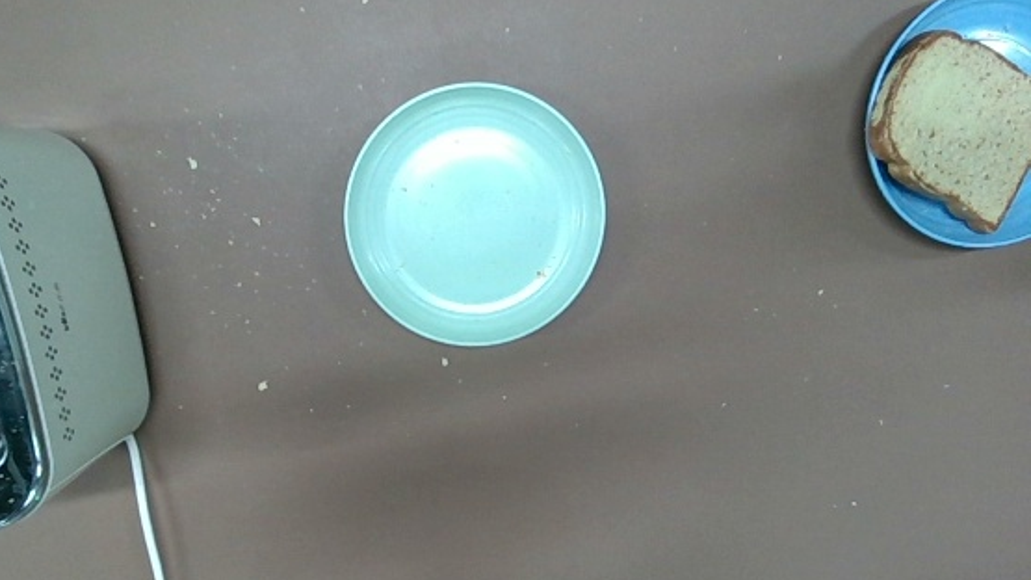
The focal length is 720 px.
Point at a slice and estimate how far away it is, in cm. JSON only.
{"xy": [950, 119], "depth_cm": 52.1}
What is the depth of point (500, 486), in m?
0.612
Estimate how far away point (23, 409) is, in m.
0.410
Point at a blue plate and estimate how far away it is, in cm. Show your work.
Position in the image: (476, 201)
Endpoints: (475, 84), (475, 344)
Apparent size = 344 - 84 = 260 px
Physical size: about 19.8 cm
Distance from the camera = focal length * physical size / apparent size = 720 * 19.8 / 260 = 54.8 cm
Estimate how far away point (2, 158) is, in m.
0.427
